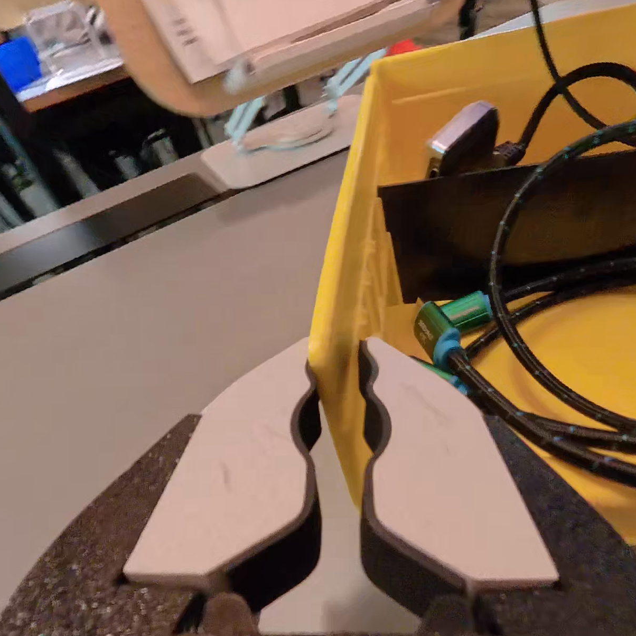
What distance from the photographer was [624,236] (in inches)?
8.55

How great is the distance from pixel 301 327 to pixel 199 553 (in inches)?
8.72

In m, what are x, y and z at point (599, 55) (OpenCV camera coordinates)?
(0.179, -0.162, 0.286)

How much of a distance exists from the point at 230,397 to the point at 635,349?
0.200 m

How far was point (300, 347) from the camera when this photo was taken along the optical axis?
0.119 meters

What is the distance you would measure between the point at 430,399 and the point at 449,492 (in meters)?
0.028

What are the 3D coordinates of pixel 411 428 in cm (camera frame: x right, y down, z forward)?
(2.0, 2.4, 8.7)

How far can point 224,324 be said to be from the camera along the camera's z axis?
0.304m

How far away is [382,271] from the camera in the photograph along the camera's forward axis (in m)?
0.201

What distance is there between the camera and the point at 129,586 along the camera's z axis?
5.9 centimetres

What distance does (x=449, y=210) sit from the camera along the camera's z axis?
21.8 centimetres

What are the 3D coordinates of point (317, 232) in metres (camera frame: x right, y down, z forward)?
(0.001, -0.068, 0.374)

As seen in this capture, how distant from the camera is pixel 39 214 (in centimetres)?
277.4

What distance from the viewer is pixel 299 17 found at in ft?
1.289

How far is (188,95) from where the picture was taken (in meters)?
0.375
